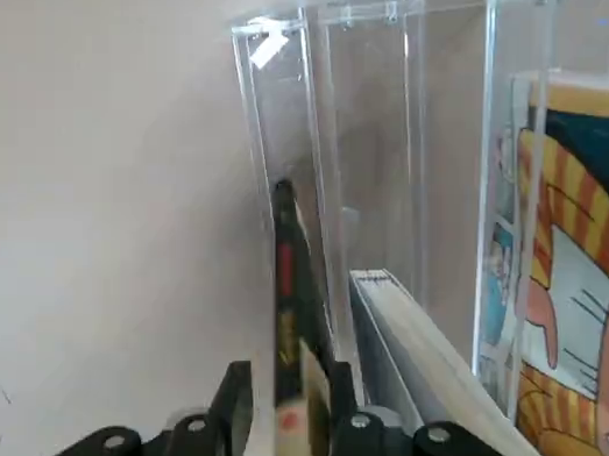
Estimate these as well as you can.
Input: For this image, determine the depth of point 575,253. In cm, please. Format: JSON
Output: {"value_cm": 11.5}
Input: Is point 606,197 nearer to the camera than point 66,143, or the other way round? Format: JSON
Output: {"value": "point 606,197"}
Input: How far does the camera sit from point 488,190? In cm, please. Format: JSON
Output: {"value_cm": 15.1}
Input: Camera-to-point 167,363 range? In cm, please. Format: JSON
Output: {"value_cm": 39.5}
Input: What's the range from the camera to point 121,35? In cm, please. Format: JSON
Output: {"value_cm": 29.1}
